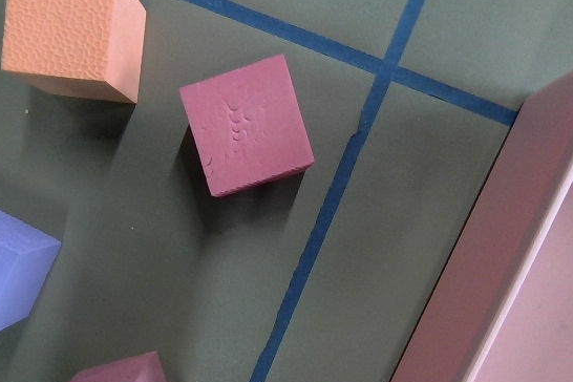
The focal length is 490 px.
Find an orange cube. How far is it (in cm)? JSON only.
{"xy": [71, 44], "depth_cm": 26.2}
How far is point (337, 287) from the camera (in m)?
0.326
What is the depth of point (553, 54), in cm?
30.4
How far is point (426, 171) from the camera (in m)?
0.315
